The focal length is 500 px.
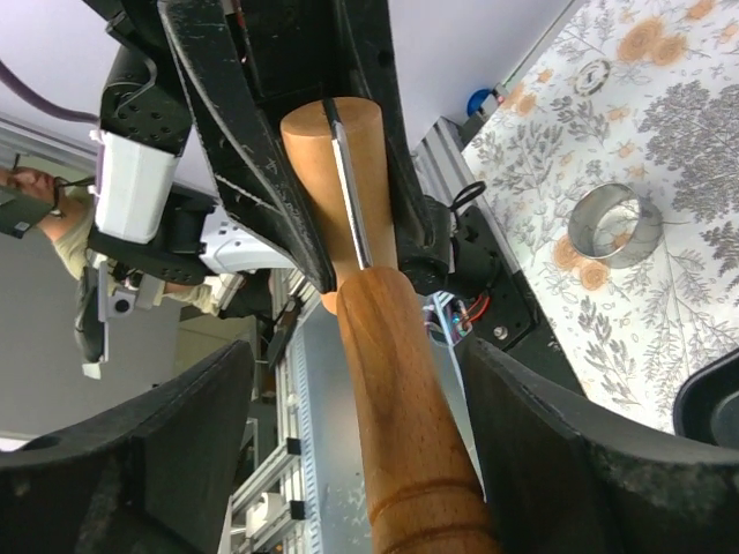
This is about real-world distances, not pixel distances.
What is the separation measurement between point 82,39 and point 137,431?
71.7 centimetres

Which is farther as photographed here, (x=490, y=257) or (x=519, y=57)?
(x=519, y=57)

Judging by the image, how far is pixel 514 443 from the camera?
0.321 ft

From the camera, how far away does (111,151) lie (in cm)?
37.5

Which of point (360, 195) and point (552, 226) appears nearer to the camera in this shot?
point (360, 195)

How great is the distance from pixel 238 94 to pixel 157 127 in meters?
0.178

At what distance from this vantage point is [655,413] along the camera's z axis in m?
0.382

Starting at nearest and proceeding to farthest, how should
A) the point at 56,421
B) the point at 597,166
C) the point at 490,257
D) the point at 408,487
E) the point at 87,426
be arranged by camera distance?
the point at 87,426 → the point at 408,487 → the point at 597,166 → the point at 490,257 → the point at 56,421

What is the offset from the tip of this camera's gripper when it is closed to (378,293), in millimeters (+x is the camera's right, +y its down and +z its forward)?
(6, -14, 15)

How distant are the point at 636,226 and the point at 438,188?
1.151ft

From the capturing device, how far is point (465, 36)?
0.696m

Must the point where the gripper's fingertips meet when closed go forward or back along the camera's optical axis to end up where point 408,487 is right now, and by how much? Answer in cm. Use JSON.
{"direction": "back", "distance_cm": 3.7}

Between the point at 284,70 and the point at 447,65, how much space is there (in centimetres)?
56.8

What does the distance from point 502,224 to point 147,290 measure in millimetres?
610

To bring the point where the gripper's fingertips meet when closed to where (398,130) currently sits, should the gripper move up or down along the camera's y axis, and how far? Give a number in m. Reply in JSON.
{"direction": "up", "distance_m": 0.082}

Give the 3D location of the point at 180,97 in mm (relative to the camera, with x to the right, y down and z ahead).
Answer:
(-120, -114, 316)

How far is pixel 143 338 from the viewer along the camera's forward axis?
2.213 meters

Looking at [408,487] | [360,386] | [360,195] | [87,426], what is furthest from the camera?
[360,195]

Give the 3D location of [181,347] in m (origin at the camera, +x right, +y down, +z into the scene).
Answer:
(-0.896, 0.339, 2.359)

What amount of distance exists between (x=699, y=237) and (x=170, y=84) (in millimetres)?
403

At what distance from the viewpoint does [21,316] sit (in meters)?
2.019

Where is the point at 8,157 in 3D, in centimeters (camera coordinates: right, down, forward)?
(-50.8, -16.8, 68.8)

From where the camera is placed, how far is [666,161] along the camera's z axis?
43.8cm

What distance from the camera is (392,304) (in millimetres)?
159

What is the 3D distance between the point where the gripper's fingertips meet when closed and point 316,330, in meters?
0.789

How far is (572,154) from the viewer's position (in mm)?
533

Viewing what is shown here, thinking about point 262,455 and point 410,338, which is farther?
point 262,455
